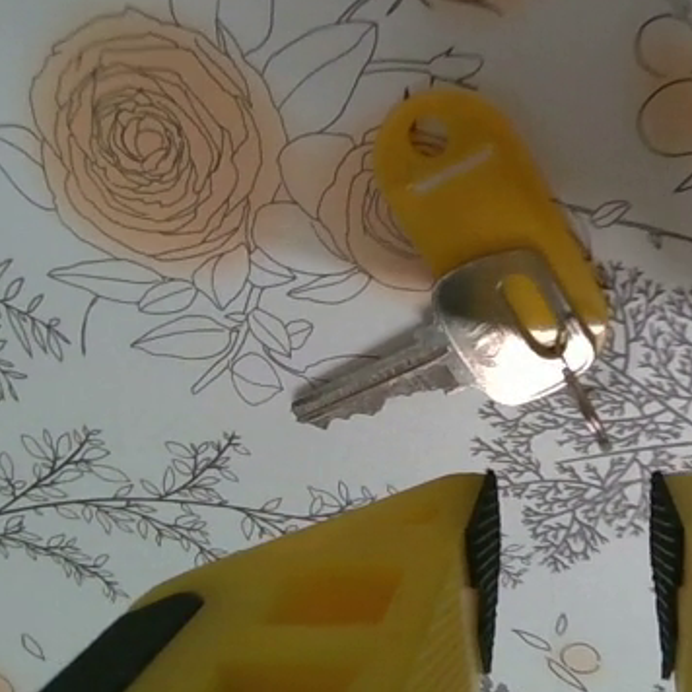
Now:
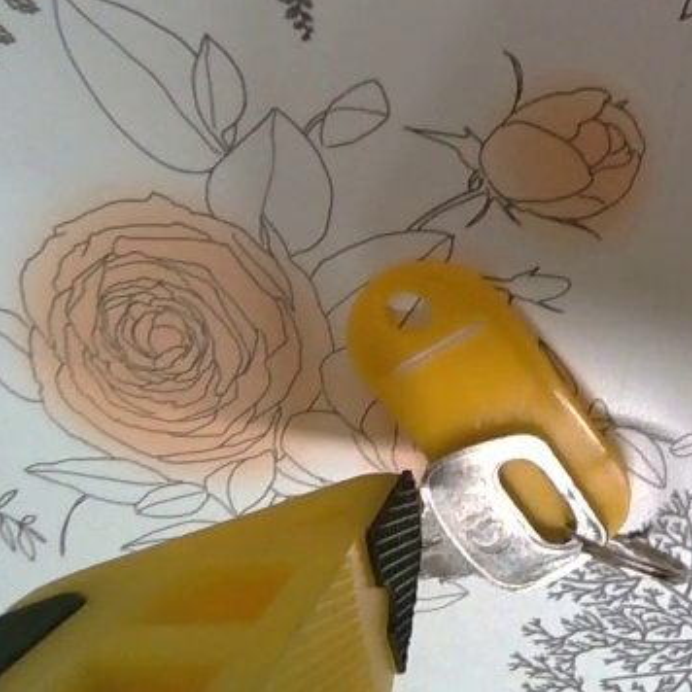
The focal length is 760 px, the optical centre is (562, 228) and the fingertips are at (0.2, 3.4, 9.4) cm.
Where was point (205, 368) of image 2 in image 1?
[183, 168]
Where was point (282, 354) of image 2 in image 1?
[245, 149]
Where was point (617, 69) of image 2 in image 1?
out of view
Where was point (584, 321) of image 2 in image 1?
[498, 97]
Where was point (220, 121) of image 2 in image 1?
out of view
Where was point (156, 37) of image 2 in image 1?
out of view
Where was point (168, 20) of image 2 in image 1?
out of view
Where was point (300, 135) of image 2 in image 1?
out of view
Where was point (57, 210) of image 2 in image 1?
[53, 31]
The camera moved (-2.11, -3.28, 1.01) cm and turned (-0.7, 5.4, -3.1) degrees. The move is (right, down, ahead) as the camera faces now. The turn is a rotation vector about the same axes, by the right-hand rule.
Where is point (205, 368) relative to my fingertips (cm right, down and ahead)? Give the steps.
In image 1: (183, 168)
Lens distortion: small
Without the rotation = (183, 168) rotated by (0.7, -5.4, 3.1) degrees = (93, 132)
Disparity in y = 132 - 368 = -236 px
Pixels from centre = 132 - 228 = -96 px
Depth = (focal length * move down - pixels from centre * move ahead) / disparity = (760 * (-3.28) - (-96) * 1.01) / (-236) = (-2492.8 - (-96.96)) / (-236) = -2395.84 / (-236) = 10.2 cm
Right of the camera = (x - centre x) * depth / focal length = (205 - 562) * 10.2 / 760 = -4.8 cm
Down from the camera = (y - centre y) * depth / focal length = (368 - 228) * 10.2 / 760 = 1.9 cm
From the fingertips = (right, down, depth) - fingertips = (-4.8, 1.9, 10.2) - (0.2, 3.4, 9.4) = (-5.0, -1.5, 0.8) cm
Would the fingertips close on that exact spot? maybe
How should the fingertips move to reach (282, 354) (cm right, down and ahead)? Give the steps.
In image 1: (245, 149)
Lens distortion: small
Without the rotation = (245, 149) rotated by (0.7, -5.4, 3.1) degrees = (162, 116)
Disparity in y = 116 - 354 = -238 px
Pixels from centre = 116 - 228 = -112 px
Depth = (focal length * move down - pixels from centre * move ahead) / disparity = (760 * (-3.28) - (-112) * 1.01) / (-238) = (-2492.8 - (-113.12)) / (-238) = -2379.68 / (-238) = 10.0 cm
Right of the camera = (x - centre x) * depth / focal length = (282 - 562) * 10.0 / 760 = -3.7 cm
Down from the camera = (y - centre y) * depth / focal length = (354 - 228) * 10.0 / 760 = 1.7 cm
From the fingertips = (right, down, depth) - fingertips = (-3.7, 1.7, 10.0) - (0.2, 3.4, 9.4) = (-3.9, -1.7, 0.6) cm
Would the fingertips close on that exact spot? maybe
